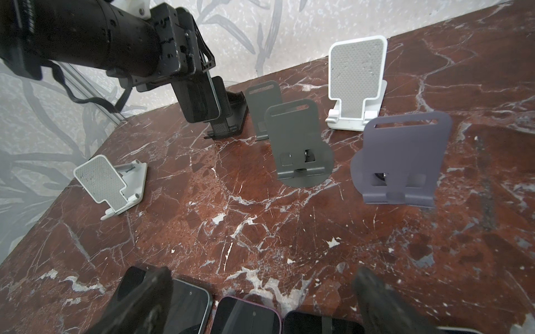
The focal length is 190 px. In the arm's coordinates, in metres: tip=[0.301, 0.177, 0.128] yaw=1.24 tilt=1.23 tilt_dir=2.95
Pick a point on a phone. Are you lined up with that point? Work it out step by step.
Phone: at (242, 317)
Going straight down, the gripper lands at: (306, 309)
Offset right in the image ≈ -0.061 m
Offset up in the image ≈ -0.003 m
Image right, in the arm's axes = (cos(yaw), sin(yaw)) = (cos(1.24), sin(1.24)) = (0.325, 0.946)
Image up, in the arm's axes = (-sin(yaw), cos(yaw)) = (-0.946, 0.325)
Move = offset right × image right + offset up × image up = -0.061 × (0.325, 0.946) + (-0.003) × (-0.946, 0.325) = (-0.017, -0.059) m
New position = tip + move = (0.301, 0.177) + (-0.017, -0.059) = (0.284, 0.118) m
Length of the move = √((-0.017)² + (-0.059)²) = 0.061 m
Lined up (within 0.02 m)? 0.061 ≥ 0.02, so no
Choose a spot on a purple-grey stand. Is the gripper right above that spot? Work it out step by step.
Purple-grey stand: at (396, 164)
Going straight down, the gripper lands at: (306, 309)
Offset right in the image ≈ 0.110 m
Offset up in the image ≈ 0.092 m
Image right, in the arm's axes = (cos(yaw), sin(yaw)) = (cos(1.24), sin(1.24)) = (0.325, 0.946)
Image up, in the arm's axes = (-sin(yaw), cos(yaw)) = (-0.946, 0.325)
Move = offset right × image right + offset up × image up = 0.110 × (0.325, 0.946) + 0.092 × (-0.946, 0.325) = (-0.051, 0.134) m
New position = tip + move = (0.301, 0.177) + (-0.051, 0.134) = (0.250, 0.311) m
Length of the move = √((-0.051)² + 0.134²) = 0.143 m
Lined up (within 0.02 m)? 0.143 ≥ 0.02, so no
